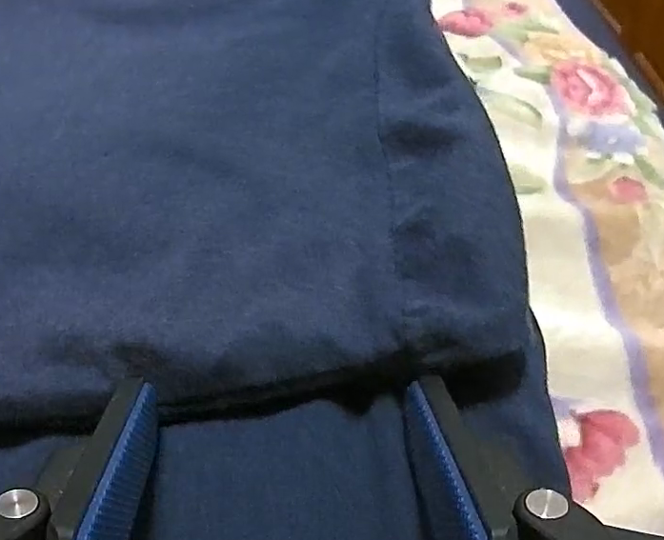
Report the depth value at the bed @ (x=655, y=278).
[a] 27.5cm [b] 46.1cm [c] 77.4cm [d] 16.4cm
[b] 46.1cm
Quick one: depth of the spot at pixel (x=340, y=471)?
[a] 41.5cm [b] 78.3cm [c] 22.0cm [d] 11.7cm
[d] 11.7cm
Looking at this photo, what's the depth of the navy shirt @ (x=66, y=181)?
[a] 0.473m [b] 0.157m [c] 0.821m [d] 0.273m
[b] 0.157m
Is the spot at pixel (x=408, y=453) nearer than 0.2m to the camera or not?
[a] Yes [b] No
[a] Yes
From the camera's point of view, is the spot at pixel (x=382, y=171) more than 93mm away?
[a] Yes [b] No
[a] Yes
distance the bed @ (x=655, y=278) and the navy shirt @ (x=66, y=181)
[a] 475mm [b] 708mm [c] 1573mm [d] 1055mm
[a] 475mm
